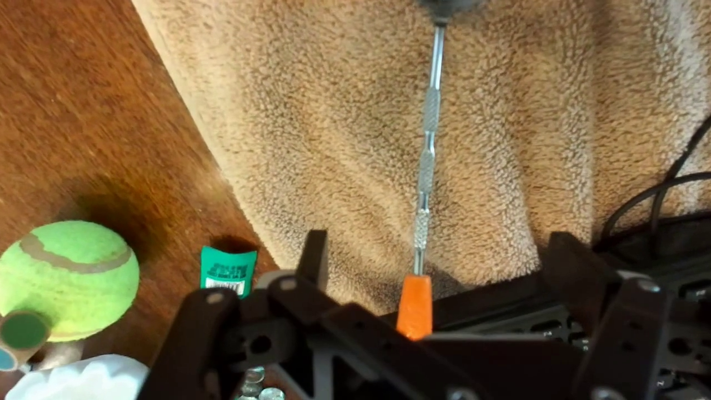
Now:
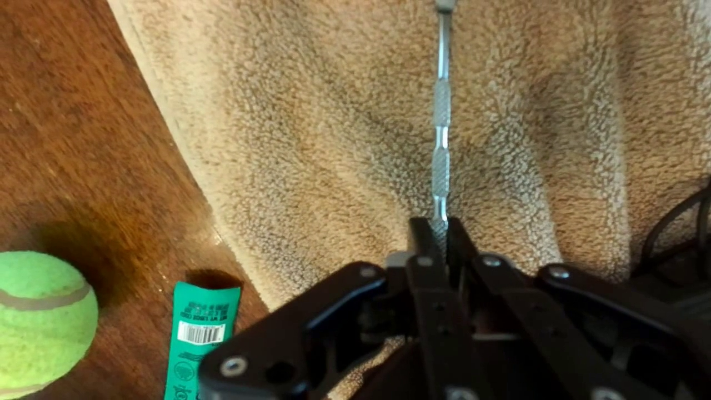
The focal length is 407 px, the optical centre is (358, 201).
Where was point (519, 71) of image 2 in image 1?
[504, 78]
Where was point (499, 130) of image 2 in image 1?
[482, 131]
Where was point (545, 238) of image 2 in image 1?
[517, 222]
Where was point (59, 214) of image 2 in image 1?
[99, 188]
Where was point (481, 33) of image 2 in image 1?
[471, 44]
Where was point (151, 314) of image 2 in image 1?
[181, 269]
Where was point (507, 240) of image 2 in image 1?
[485, 222]
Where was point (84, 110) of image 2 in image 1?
[117, 101]
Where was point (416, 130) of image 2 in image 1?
[411, 126]
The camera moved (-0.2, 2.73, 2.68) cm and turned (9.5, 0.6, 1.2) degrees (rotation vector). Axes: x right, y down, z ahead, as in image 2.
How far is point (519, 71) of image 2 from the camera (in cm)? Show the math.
In image 1: (504, 78)
Lens distortion: small
With the camera's turn undone = (504, 78) rotated by (-9.5, -0.6, -1.2) degrees = (492, 146)
Shift in y = 146 - 71 = 75 px
Pixels from centre = 146 - 201 = -55 px
Depth = (focal length * move down - pixels from centre * move ahead) / shift = (407 * 2.73 - (-55) * 2.68) / 75 = (1111.11 - (-147.4)) / 75 = 1258.51 / 75 = 16.8 cm
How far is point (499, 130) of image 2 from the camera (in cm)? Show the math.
In image 1: (482, 131)
Lens distortion: small
With the camera's turn undone = (482, 131) rotated by (-9.5, -0.6, -1.2) degrees = (475, 197)
Shift in y = 197 - 130 = 67 px
Pixels from centre = 197 - 201 = -4 px
Depth = (focal length * move down - pixels from centre * move ahead) / shift = (407 * 2.73 - (-4) * 2.68) / 67 = (1111.11 - (-10.72)) / 67 = 1121.83 / 67 = 16.7 cm
